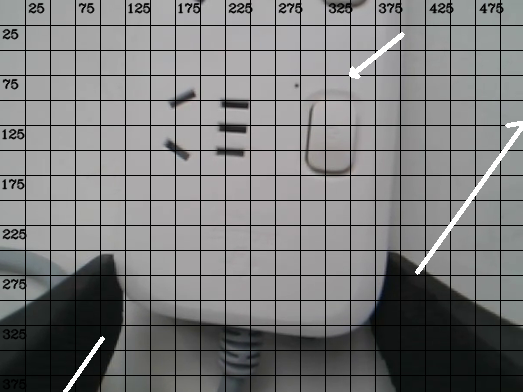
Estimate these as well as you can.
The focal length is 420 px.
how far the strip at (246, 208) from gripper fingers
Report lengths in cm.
3.2 centimeters.
